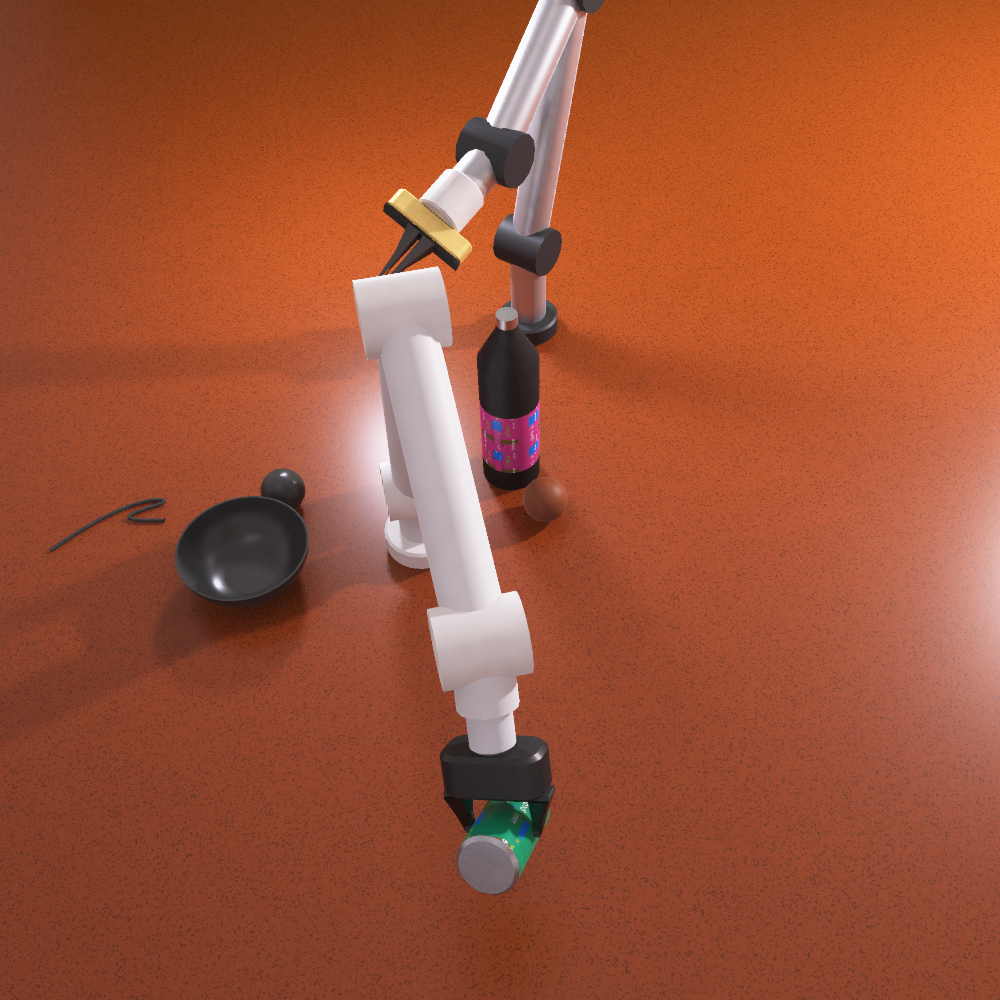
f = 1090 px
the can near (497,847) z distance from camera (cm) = 106
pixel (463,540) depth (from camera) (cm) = 107
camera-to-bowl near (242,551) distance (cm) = 161
